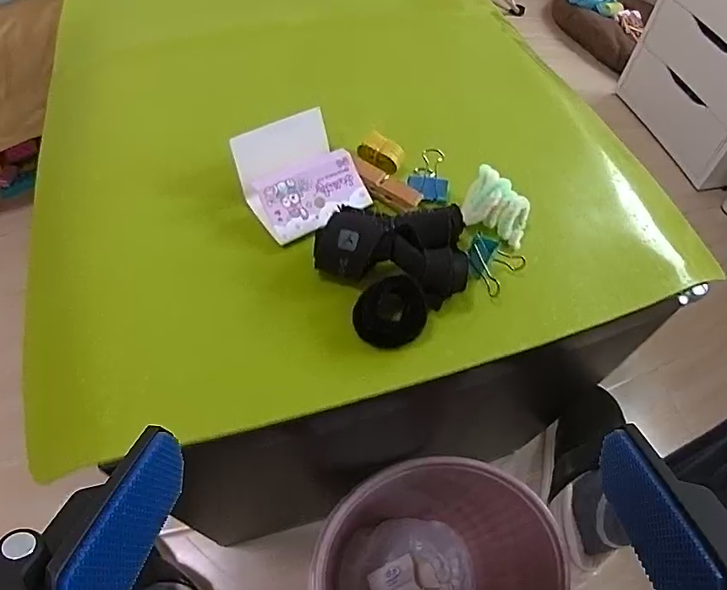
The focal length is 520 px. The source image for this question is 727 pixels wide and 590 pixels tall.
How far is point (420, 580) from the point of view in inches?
19.49

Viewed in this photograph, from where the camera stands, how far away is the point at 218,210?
30.4 centimetres

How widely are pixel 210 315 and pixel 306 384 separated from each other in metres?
0.063

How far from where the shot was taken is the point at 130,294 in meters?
0.267

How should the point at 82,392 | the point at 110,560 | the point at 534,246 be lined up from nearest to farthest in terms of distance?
1. the point at 110,560
2. the point at 82,392
3. the point at 534,246

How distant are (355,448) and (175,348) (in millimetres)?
136

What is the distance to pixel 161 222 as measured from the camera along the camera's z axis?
0.968 ft

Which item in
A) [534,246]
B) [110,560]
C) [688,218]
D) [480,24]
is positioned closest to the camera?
[110,560]

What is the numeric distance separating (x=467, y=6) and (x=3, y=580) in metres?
0.597

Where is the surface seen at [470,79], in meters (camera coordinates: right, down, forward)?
(0.090, -0.186, 0.414)

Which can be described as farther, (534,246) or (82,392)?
(534,246)

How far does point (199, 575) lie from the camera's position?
20.24 inches

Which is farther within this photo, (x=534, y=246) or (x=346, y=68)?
(x=346, y=68)

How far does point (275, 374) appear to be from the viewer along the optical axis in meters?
0.251

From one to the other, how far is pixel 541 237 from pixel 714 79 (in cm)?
91.6

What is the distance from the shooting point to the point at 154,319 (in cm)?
26.0

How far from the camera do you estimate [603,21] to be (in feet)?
3.932

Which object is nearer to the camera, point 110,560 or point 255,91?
point 110,560

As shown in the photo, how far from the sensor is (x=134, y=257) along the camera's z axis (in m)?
0.280

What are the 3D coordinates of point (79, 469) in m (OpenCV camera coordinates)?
(-0.138, 0.084, 0.216)

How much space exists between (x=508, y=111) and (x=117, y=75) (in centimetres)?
32.8

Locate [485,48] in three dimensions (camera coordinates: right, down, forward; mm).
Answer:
(115, -237, 451)

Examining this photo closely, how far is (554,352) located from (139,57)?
40.5 cm
